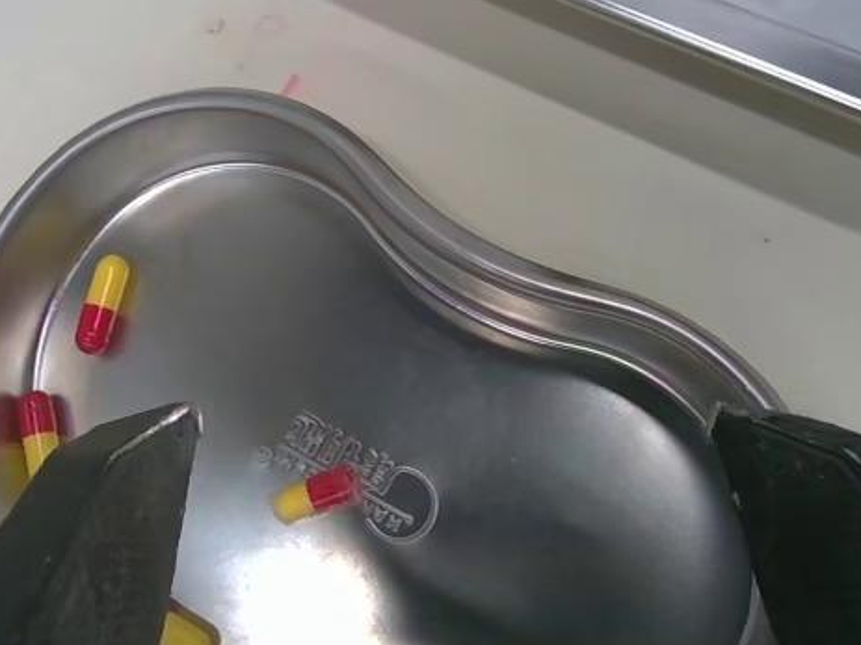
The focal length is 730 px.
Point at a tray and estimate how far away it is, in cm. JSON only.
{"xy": [534, 588], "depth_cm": 14.4}
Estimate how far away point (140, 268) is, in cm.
17.6
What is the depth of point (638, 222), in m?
0.157
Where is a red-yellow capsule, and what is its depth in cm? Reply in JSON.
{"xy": [108, 283], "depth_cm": 16.8}
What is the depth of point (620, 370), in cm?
14.5
